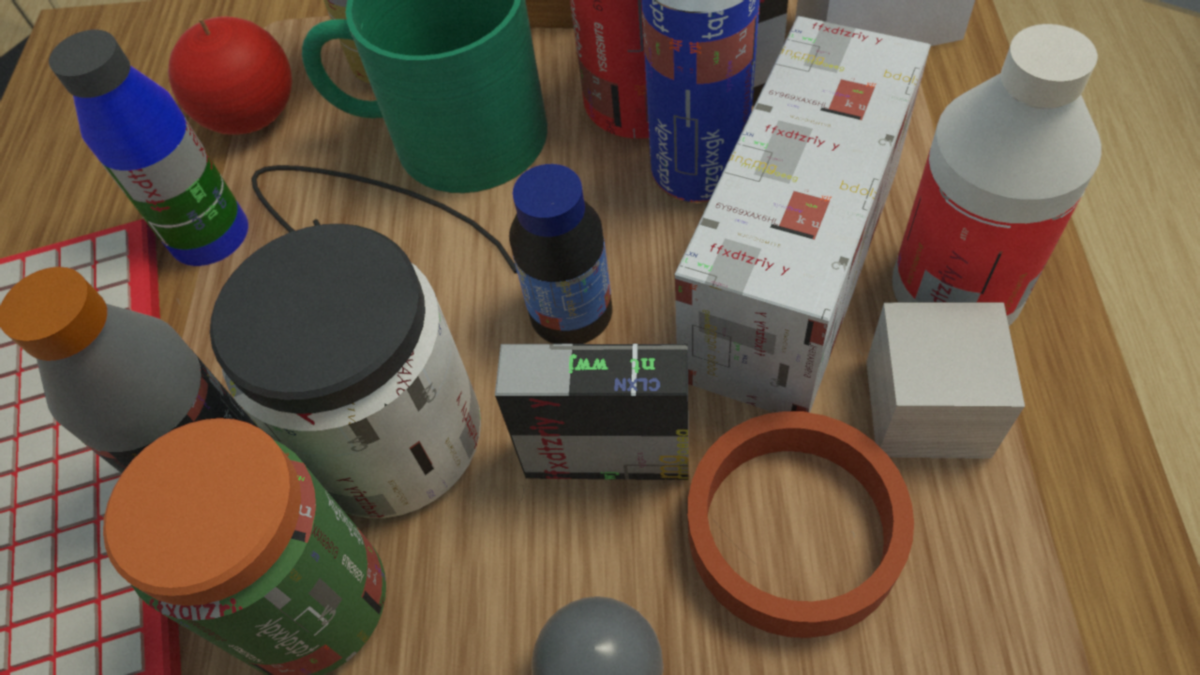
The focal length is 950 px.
Between the jar at (349, 367) and the bottle at (560, 256), the one closer to the camera is the jar.
Between pixel (1183, 243) and pixel (714, 428), the greater distance from the camera belongs to pixel (1183, 243).
Between pixel (1042, 347) and pixel (214, 403), the one closer to the camera is pixel (214, 403).
